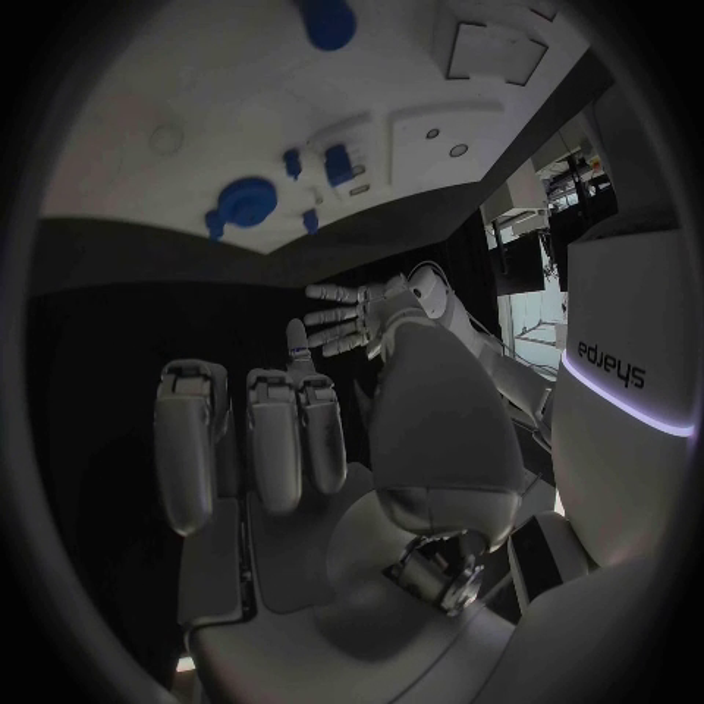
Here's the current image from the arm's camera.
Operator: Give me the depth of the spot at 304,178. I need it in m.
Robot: I'd say 0.169 m.
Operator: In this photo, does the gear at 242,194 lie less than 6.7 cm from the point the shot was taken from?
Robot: no
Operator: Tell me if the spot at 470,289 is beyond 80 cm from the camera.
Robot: yes
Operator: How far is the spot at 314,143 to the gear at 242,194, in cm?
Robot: Roughly 7.4 cm in a straight line.
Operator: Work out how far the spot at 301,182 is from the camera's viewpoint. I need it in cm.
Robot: The spot at 301,182 sits about 17.4 cm away.
